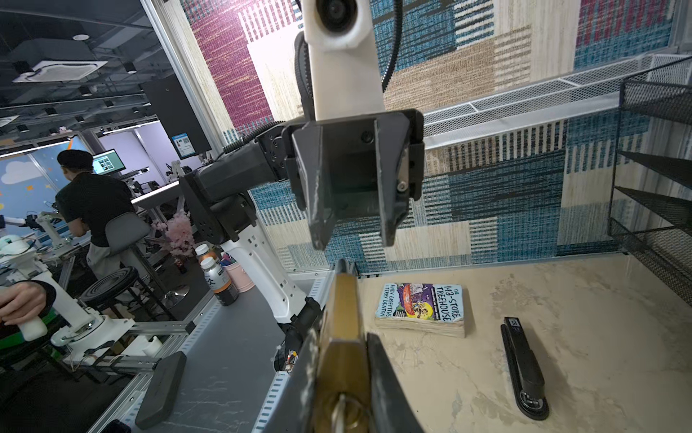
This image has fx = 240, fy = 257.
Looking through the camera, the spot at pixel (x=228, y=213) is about 41.7cm away.
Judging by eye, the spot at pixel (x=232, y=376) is 60.0cm from the camera.
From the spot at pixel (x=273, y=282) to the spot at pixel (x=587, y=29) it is 75.0cm.
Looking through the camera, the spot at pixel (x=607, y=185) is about 57.1cm away.
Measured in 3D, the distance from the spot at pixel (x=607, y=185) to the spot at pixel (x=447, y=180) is 35.1cm.
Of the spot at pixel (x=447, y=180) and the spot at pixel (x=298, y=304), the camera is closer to the spot at pixel (x=298, y=304).
